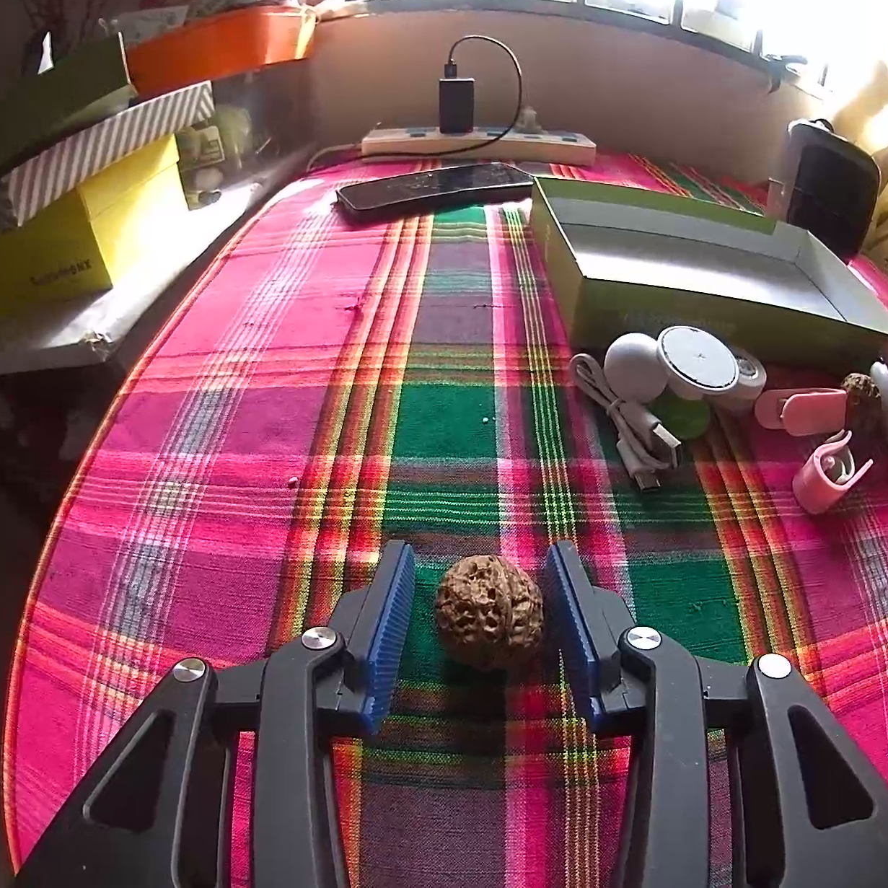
Teleop here, how wide is the walnut so I can set the jaws?
around 2.7 cm
The walnut is how far from the camera?
around 10.0 cm
Work out how far the plaid tablecloth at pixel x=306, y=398 is from the camera's viewpoint.
around 17.1 cm
